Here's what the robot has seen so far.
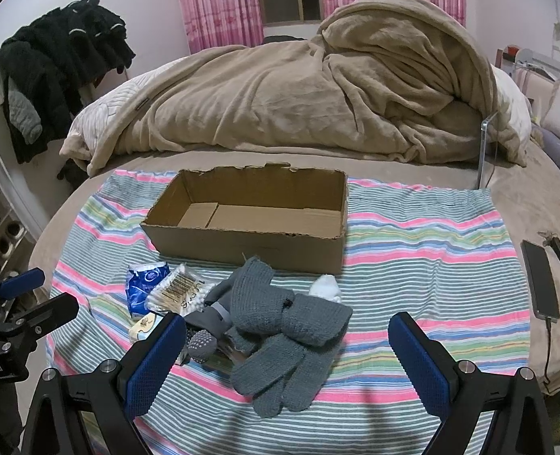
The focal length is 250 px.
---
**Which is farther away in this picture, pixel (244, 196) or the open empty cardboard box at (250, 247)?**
Pixel (244, 196)

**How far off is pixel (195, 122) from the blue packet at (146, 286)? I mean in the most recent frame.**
Approximately 43.4 cm

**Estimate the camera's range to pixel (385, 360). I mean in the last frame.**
Approximately 18.6 cm

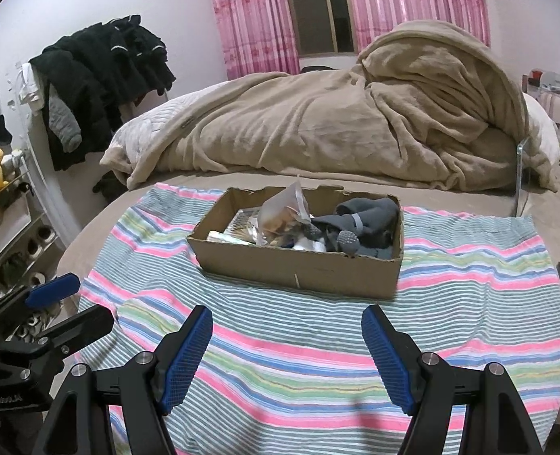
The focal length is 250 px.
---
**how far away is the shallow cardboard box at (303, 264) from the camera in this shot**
Approximately 25.4 cm

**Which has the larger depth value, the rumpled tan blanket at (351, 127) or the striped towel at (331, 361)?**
The rumpled tan blanket

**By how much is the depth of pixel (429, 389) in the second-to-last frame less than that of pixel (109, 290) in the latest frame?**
27.5 cm

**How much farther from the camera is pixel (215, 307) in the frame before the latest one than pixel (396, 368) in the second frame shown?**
14.8 cm

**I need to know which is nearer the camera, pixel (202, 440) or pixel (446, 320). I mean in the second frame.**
Pixel (202, 440)

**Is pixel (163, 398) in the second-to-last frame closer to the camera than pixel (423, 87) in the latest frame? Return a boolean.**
True

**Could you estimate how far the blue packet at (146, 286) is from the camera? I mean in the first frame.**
Approximately 26.4 cm

